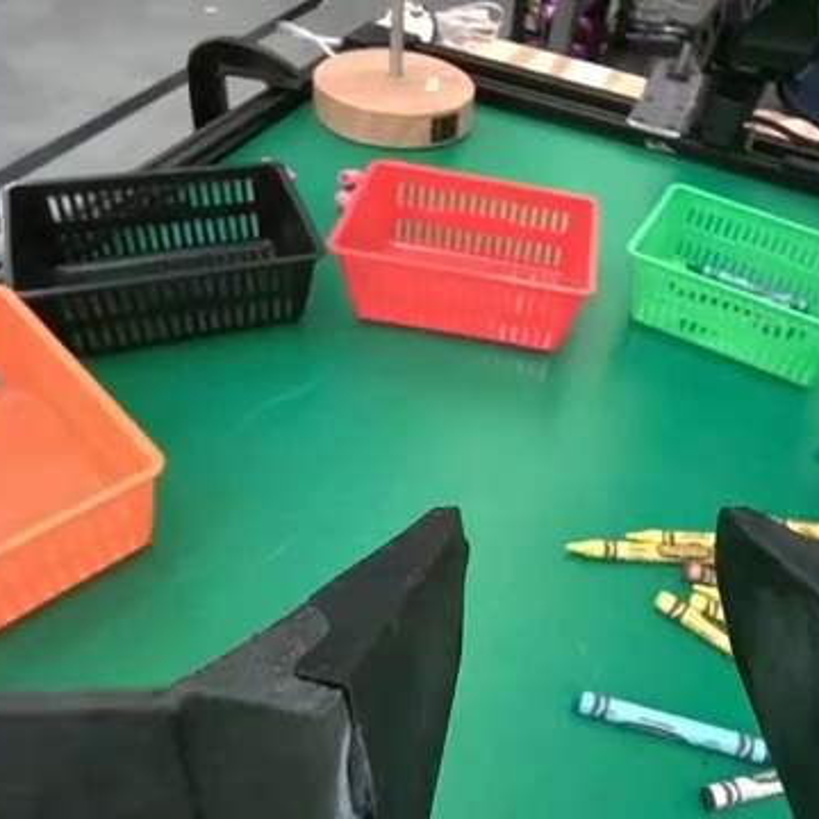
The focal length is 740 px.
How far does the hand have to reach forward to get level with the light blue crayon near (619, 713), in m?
Around 0.142 meters

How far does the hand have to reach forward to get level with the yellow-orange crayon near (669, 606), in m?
Around 0.193 meters

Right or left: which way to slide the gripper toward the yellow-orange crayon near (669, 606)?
Right

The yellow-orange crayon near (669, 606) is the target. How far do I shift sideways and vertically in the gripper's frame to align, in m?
0.057 meters to the right / 0.142 meters down

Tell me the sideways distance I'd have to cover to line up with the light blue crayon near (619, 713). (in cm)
2.9 centimeters to the right

